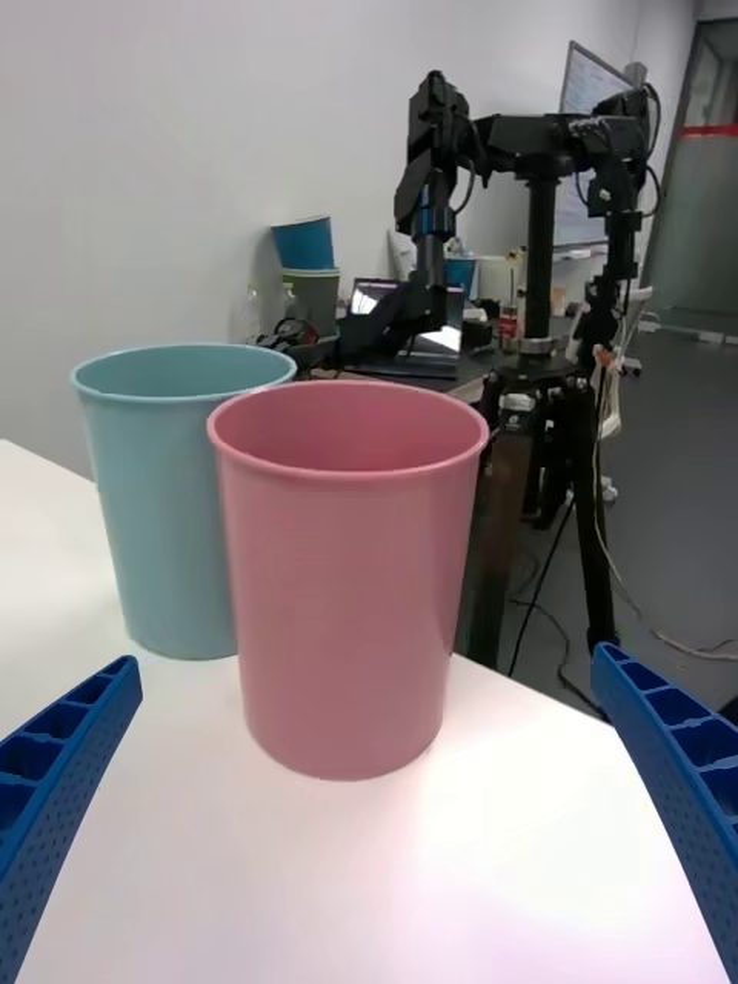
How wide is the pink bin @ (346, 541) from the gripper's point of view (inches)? 5.4 inches
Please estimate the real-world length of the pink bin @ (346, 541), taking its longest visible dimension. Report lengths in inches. 10.4 inches
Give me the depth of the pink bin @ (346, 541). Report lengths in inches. 11.9 inches
